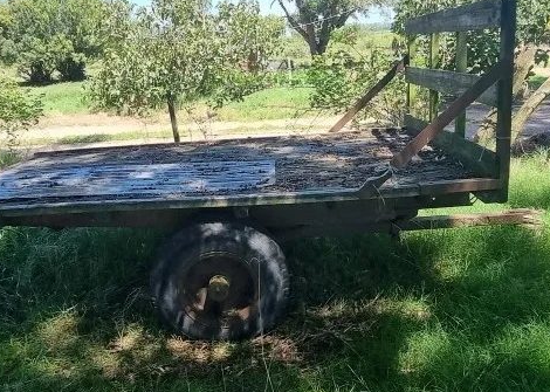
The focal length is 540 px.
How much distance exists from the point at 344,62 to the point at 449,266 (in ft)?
15.7

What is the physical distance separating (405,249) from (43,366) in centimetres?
264

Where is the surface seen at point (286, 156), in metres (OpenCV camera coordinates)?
(0.09, -0.34, 4.43)

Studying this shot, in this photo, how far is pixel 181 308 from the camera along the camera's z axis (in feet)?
10.6

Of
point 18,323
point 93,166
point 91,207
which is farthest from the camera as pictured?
point 93,166

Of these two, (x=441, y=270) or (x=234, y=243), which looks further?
(x=441, y=270)

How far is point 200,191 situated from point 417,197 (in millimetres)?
1256

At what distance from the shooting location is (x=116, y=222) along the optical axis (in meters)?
3.15

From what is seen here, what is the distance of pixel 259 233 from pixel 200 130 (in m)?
7.89

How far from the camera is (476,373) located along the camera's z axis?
9.16 ft

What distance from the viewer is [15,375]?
309cm

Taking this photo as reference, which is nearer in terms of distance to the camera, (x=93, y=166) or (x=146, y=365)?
(x=146, y=365)

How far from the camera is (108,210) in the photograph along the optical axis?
3.04 metres

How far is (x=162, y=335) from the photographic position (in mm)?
3438

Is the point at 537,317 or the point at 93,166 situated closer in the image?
the point at 537,317

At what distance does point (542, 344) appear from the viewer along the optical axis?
2943 millimetres

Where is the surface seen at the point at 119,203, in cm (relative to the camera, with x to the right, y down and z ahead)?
(-86, 3, 300)

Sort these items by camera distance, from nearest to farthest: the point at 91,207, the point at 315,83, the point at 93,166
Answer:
1. the point at 91,207
2. the point at 93,166
3. the point at 315,83

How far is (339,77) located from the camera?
812 centimetres

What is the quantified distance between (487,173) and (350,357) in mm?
1300

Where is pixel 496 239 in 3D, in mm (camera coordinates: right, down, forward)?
(1680, 315, 4230)

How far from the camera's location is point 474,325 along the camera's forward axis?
324 centimetres

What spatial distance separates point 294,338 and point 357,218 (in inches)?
32.7
